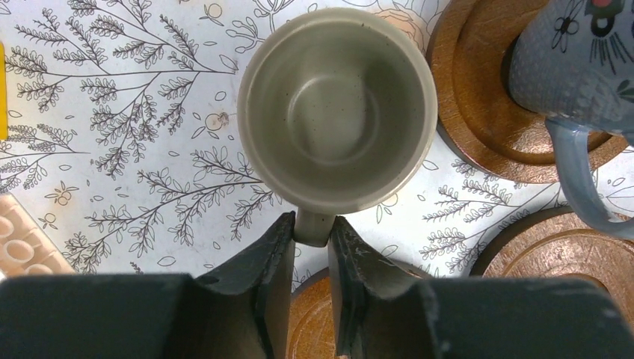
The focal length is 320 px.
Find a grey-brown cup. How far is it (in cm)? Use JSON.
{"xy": [336, 108], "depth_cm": 13.3}
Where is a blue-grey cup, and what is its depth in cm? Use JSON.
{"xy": [575, 59], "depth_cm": 9.8}
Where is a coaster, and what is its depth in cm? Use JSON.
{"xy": [478, 97], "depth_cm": 15.4}
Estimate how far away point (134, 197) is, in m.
0.174
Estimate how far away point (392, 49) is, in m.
0.107
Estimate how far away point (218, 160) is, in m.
0.170
